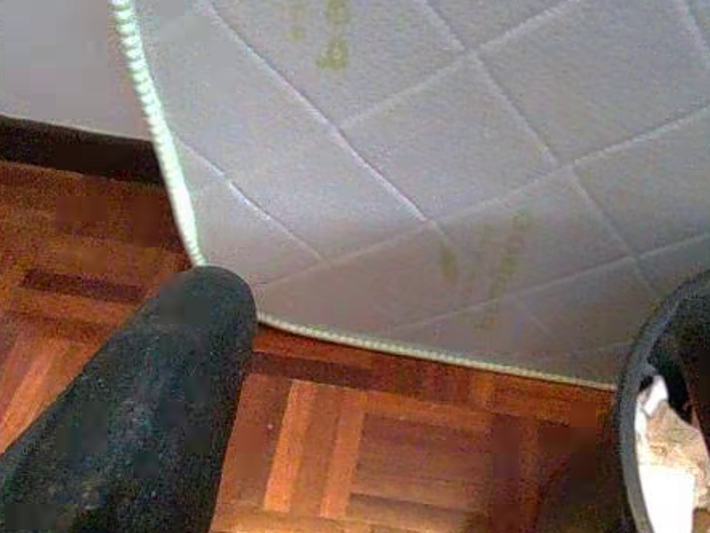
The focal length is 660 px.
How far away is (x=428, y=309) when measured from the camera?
0.546 metres

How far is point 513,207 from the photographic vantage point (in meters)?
0.415

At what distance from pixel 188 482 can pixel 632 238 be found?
15.71 inches

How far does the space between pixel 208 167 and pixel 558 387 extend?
0.367 m

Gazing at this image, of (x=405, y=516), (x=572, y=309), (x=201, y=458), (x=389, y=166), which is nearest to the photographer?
(x=201, y=458)

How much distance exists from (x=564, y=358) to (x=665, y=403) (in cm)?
15.4

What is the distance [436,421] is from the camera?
0.579m

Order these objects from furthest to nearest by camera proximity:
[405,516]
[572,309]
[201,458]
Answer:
[405,516] → [572,309] → [201,458]

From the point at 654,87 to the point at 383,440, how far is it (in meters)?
0.380

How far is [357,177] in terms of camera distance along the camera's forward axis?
0.423 meters

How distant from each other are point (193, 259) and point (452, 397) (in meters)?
0.258

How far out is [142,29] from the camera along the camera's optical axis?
1.202 ft

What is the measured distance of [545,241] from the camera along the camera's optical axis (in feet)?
1.426

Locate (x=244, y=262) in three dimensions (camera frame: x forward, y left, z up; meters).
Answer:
(0.543, 0.089, 0.003)

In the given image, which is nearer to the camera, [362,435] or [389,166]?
[389,166]

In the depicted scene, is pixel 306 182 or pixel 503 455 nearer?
pixel 306 182

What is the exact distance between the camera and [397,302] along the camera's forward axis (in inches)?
21.63

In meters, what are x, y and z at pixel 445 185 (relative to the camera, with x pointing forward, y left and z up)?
(0.412, -0.059, 0.052)

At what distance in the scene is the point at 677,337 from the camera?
9.9 cm

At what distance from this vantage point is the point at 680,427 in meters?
0.403

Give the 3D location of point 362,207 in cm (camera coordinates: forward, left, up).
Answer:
(44.6, -0.6, 4.0)

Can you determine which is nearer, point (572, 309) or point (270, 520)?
point (572, 309)

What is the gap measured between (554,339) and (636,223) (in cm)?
16.0
